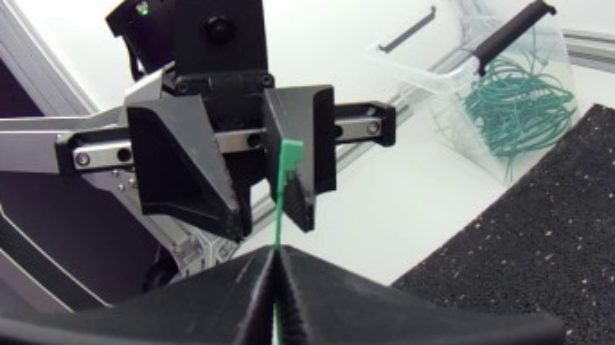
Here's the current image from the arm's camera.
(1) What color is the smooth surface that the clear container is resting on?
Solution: White
(2) Which of the bin at (479,70) and the point at (26,22) is at the front, depth-wise?
Solution: bin at (479,70)
(3) From where this photo was taken, how far away is the point at (605,141), in meters? Digits only.
Solution: 0.366
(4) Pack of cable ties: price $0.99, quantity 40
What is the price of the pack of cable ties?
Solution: $0.99
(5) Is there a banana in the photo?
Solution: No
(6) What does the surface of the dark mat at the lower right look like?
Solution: It is black and rough-looking with small pale specks scattered over it.
